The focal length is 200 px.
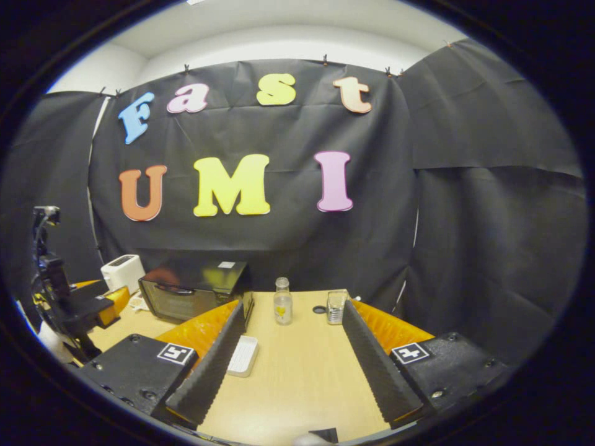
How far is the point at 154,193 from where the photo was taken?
2.560 feet

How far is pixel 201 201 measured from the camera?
827 millimetres

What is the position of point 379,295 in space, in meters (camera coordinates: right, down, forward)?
(0.451, 0.444, 0.952)

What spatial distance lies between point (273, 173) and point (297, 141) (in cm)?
20.5

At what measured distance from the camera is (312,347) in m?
0.470

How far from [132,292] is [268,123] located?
1.085 metres

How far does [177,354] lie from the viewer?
0.188ft

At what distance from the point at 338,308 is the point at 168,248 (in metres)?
0.822

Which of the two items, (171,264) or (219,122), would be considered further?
(219,122)

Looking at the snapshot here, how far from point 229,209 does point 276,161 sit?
0.319 meters

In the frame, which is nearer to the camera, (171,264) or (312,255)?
(171,264)

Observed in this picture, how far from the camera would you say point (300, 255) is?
0.889 meters

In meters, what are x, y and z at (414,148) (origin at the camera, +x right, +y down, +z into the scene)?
(0.612, -0.441, 0.838)

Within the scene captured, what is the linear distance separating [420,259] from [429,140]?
2.157 feet

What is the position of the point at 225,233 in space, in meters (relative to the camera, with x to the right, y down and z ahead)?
(-0.322, 0.055, 0.856)

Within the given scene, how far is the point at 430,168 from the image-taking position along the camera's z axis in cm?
75.9

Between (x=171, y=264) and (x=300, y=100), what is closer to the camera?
(x=171, y=264)

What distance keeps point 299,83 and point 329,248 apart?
38.27 inches

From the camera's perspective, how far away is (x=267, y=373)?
14.13 inches

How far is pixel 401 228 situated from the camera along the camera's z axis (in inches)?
35.66

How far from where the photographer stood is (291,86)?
797 millimetres
